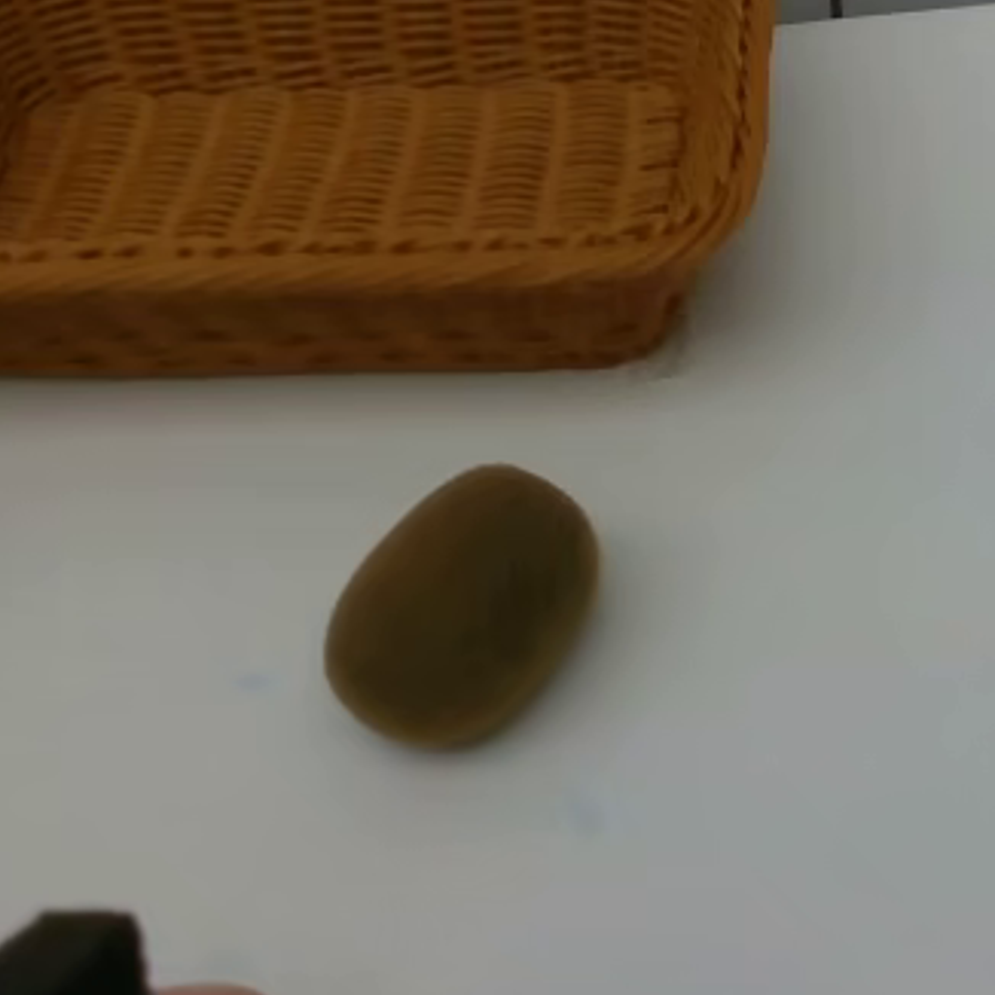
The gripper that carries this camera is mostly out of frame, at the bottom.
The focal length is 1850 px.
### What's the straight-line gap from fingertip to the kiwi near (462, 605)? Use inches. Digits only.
13.5

